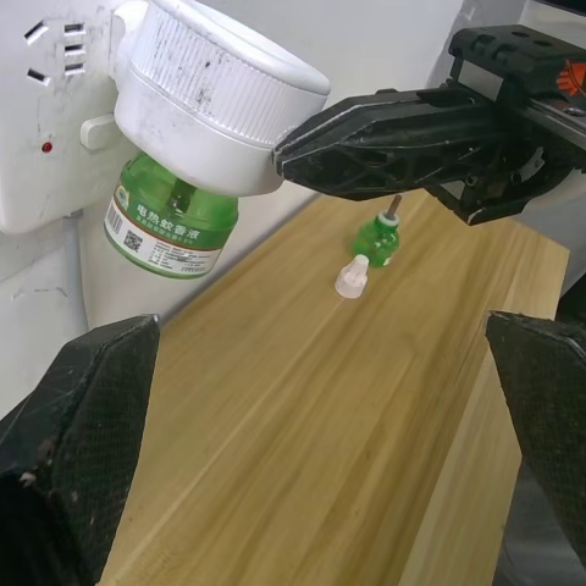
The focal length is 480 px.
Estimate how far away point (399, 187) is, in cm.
14.9
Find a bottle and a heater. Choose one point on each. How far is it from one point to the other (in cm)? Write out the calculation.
Bottle: pixel (169, 222), depth ≈ 15.6 cm
Heater: pixel (217, 104), depth ≈ 13.0 cm
Difference across the image ≈ 3.4 cm
Depth difference = 15.6 - 13.0 = 2.6 cm
Total distance = √(difference across the image² + depth difference²) = √(3.4² + 2.6²) = 4.3 cm
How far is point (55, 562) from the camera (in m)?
0.062
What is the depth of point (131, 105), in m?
0.146
